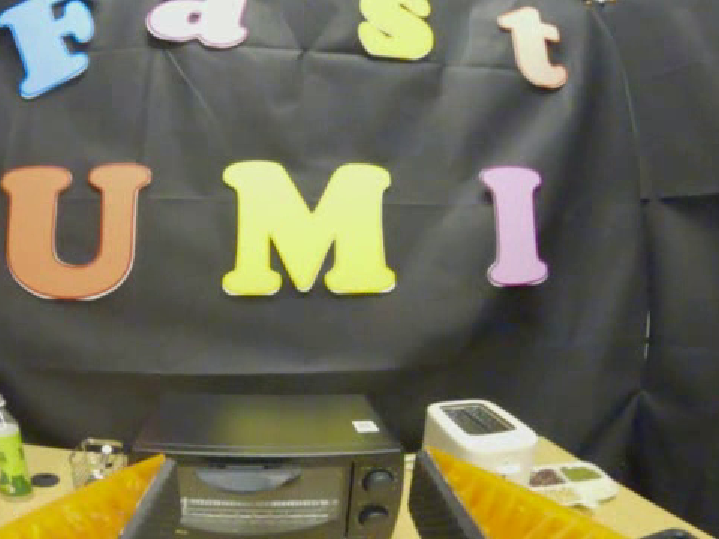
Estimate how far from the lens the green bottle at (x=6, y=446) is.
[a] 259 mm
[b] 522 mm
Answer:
[b] 522 mm
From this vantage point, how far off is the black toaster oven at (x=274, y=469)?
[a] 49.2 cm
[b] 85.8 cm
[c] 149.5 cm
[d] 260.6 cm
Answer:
[a] 49.2 cm
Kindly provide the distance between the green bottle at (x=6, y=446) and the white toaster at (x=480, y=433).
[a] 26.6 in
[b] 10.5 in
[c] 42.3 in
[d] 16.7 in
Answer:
[a] 26.6 in
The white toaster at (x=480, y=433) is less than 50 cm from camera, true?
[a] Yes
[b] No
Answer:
[b] No
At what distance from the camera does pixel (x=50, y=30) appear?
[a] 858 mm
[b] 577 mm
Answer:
[a] 858 mm
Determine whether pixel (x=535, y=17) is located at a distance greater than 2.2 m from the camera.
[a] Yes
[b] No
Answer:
[b] No
